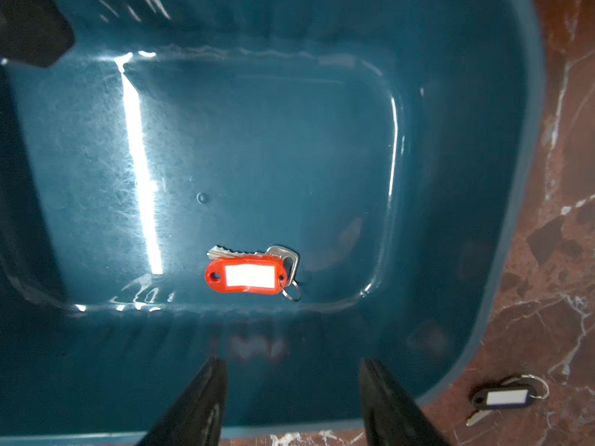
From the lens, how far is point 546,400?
209 millimetres

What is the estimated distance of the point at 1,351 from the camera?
11.5cm

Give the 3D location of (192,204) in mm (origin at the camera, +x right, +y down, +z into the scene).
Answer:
(-60, -10, 140)

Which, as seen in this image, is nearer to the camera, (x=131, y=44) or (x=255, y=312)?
(x=131, y=44)

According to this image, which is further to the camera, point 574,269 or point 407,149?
point 574,269

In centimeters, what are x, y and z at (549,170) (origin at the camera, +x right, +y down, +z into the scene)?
(15.3, -3.0, 15.6)

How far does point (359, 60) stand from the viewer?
0.13 meters

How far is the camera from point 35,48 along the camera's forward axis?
0.07 metres

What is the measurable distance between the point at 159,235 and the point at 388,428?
0.447 feet

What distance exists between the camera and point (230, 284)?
152 mm

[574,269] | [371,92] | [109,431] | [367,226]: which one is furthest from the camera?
[574,269]

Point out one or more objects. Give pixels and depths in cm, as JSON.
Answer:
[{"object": "red-tagged key", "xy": [248, 275], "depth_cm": 15.2}]

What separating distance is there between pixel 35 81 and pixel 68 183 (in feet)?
0.15

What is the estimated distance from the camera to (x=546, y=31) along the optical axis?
135 mm

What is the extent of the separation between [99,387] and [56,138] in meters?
0.12

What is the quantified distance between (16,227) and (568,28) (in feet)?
1.00

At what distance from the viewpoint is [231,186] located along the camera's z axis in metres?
0.14

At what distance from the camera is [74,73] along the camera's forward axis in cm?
11.7
